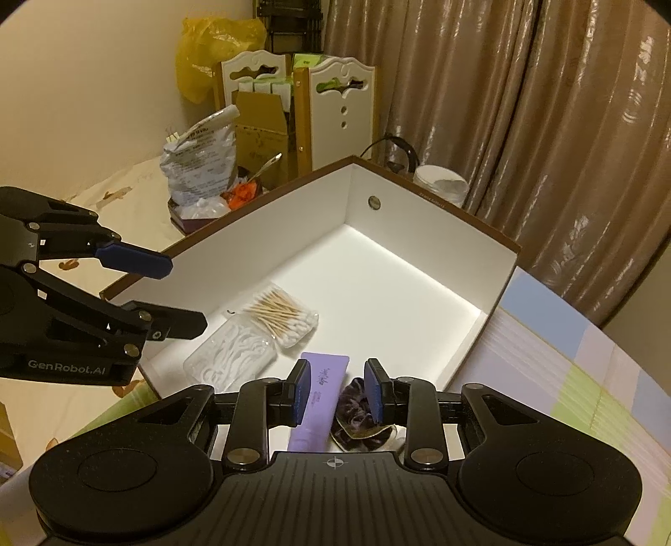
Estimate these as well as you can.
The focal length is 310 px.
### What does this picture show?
It shows your black gripper over an open white box holding a few small items, with another black gripper reaching in from the left.

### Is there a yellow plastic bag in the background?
Yes, there is.

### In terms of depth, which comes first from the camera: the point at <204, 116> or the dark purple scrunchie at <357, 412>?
the dark purple scrunchie at <357, 412>

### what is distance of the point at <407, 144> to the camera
about 31.5 inches

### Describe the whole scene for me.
Your black gripper is in front of a white box with brown edges, which holds a pack of cotton swabs, a clear case of white items, a purple tube and a dark scrunchie. A second black gripper comes in from the left. Behind the box are chairs, a yellow plastic bag, assorted packages and a shiny brown curtain.

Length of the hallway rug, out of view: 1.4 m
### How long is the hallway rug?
1.4 m

